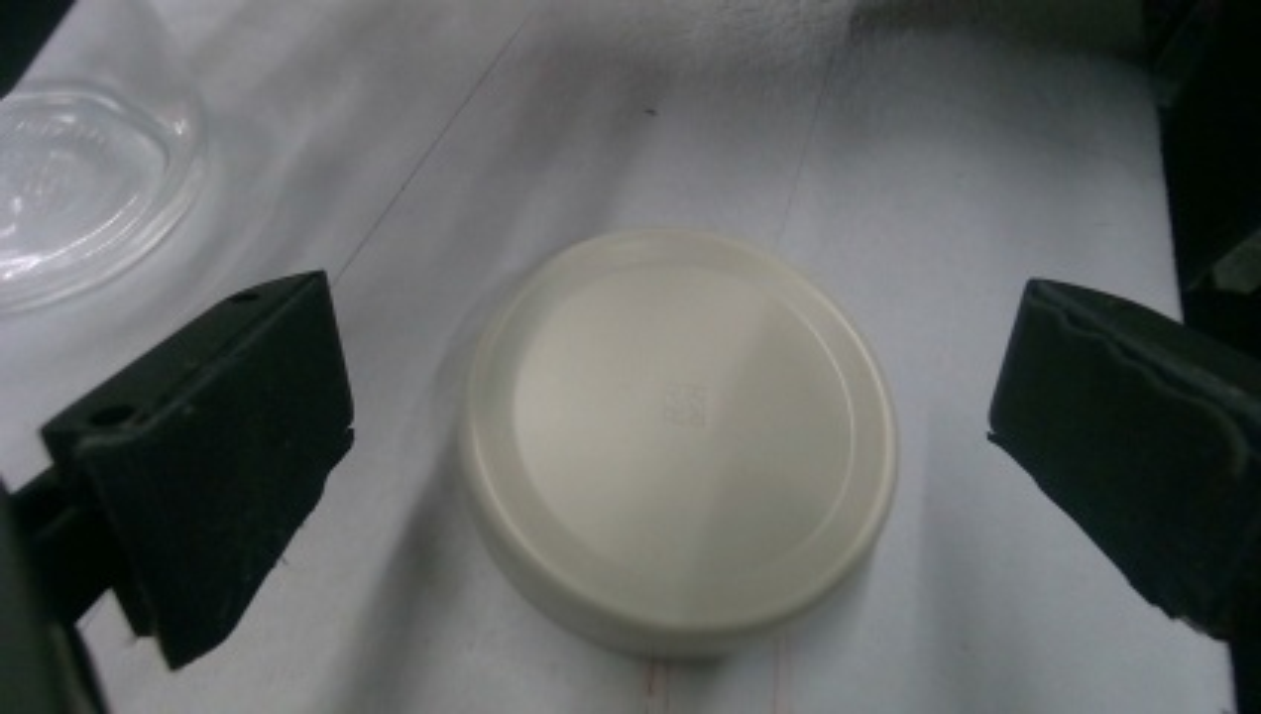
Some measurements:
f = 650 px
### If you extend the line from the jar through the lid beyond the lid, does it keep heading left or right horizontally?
Right.

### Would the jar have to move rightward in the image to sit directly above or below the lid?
Yes.

